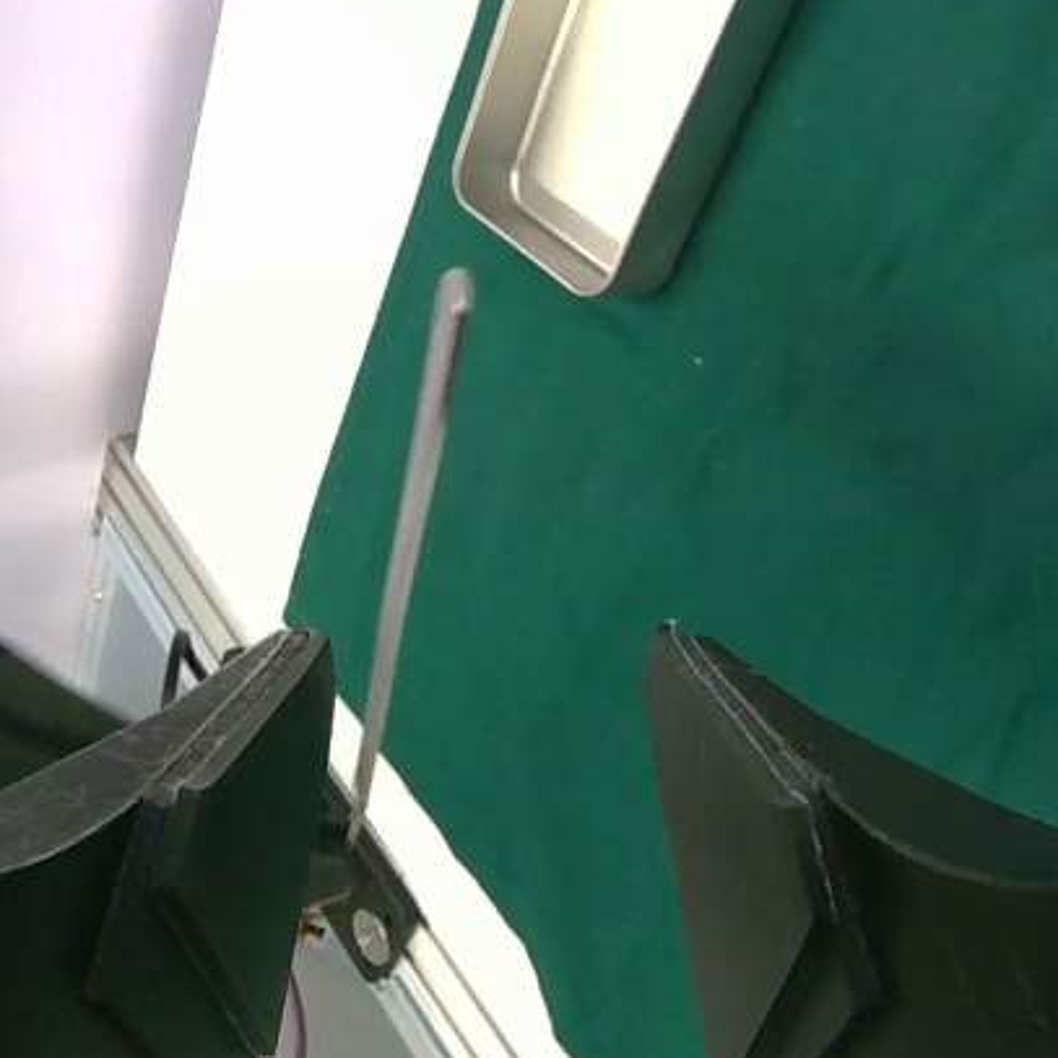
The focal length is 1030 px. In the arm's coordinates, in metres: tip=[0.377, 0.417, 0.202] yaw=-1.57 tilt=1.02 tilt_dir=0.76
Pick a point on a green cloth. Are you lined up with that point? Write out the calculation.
Green cloth: pixel (955, 432)
Where the gripper would land, going straight down: (1002, 489)
Gap right in the image: about -0.014 m
Gap up in the image: about 0.014 m
Image right, in the arm's axes = (cos(yaw), sin(yaw)) = (cos(-1.57), sin(-1.57)) = (0.001, -1.000)
Image up, in the arm's axes = (-sin(yaw), cos(yaw)) = (1.000, 0.001)
Move = gap right * image right + gap up * image up = -0.014 * (0.001, -1.000) + 0.014 * (1.000, 0.001) = (0.014, 0.014) m
New position = tip + move = (0.377, 0.417) + (0.014, 0.014) = (0.391, 0.431) m
Distance to move = sqrt(0.014^2 + 0.014^2) = 0.01980 m
Lined up (within 0.02 m)? 0.01980 < 0.02, so yes
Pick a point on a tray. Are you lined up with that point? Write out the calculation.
Tray: pixel (648, 3)
Where the gripper would land, going straight down: (1002, 489)
Gap right in the image: about -0.126 m
Gap up in the image: about 0.144 m
Image right, in the arm's axes = (cos(yaw), sin(yaw)) = (cos(-1.57), sin(-1.57)) = (0.001, -1.000)
Image up, in the arm's axes = (-sin(yaw), cos(yaw)) = (1.000, 0.001)
Move = gap right * image right + gap up * image up = -0.126 * (0.001, -1.000) + 0.144 * (1.000, 0.001) = (0.144, 0.126) m
New position = tip + move = (0.377, 0.417) + (0.144, 0.126) = (0.521, 0.543) m
Distance to move = sqrt(0.144^2 + 0.126^2) = 0.191 m
Lined up (within 0.02 m)? 0.191 >= 0.02, so no
